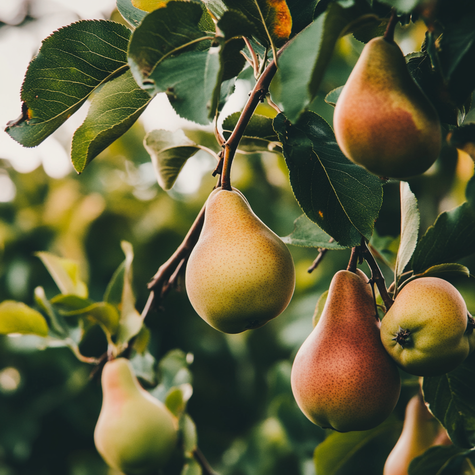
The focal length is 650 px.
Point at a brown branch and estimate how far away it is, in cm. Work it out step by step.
Location: (376, 275)
Edges: (362, 240), (390, 307)
Apparent span = sqrt((390 - 362)^2 + (307 - 240)^2) = 73 px
Real span ≈ 4.6 cm
Depth = focal length * real span / apparent span = 650 * 4.6 / 73 = 41.0 cm
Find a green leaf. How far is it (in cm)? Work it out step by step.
Location: (328, 180)
Edges: (280, 113), (368, 238)
Apparent span = sqrt((368 - 280)^2 + (238 - 113)^2) = 153 px
Real span ≈ 9.0 cm
Depth = focal length * real span / apparent span = 650 * 9.0 / 153 = 38.2 cm
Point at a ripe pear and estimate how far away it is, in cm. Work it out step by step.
Location: (346, 362)
Edges: (343, 432), (348, 271)
Apparent span = sqrt((348 - 343)^2 + (432 - 271)^2) = 161 px
Real span ≈ 9.5 cm
Depth = focal length * real span / apparent span = 650 * 9.5 / 161 = 38.4 cm
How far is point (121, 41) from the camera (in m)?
0.382
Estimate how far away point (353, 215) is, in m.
0.381
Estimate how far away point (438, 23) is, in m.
0.319
